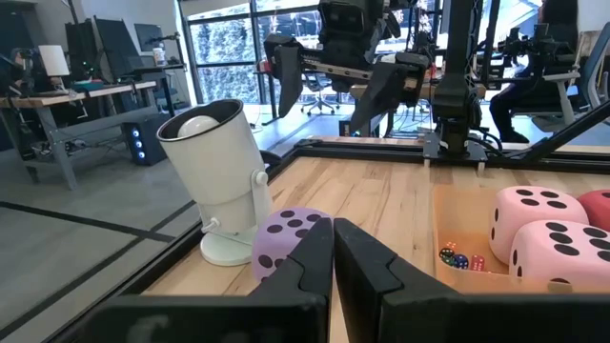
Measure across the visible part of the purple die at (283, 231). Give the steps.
Actual size ≈ 8.5 cm
Opposite edges: (252, 262), (307, 208)
Apparent size = √((307 - 252)² + (262 - 208)²) = 77 px
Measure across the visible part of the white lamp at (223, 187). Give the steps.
Actual size ≈ 21.0 cm
Opposite edges: (195, 108), (249, 260)
Apparent size = √((249 - 195)² + (260 - 108)²) = 161 px
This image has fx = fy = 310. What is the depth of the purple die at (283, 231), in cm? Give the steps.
Depth = focal length × actual size / apparent size = 310 × 8.5 / 77 = 34.2 cm
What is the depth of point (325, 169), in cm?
70.6
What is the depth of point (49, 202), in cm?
266.3
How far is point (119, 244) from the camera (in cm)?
198.2
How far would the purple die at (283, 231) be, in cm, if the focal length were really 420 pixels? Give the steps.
Depth = focal length × actual size / apparent size = 420 × 8.5 / 77 = 46.4 cm
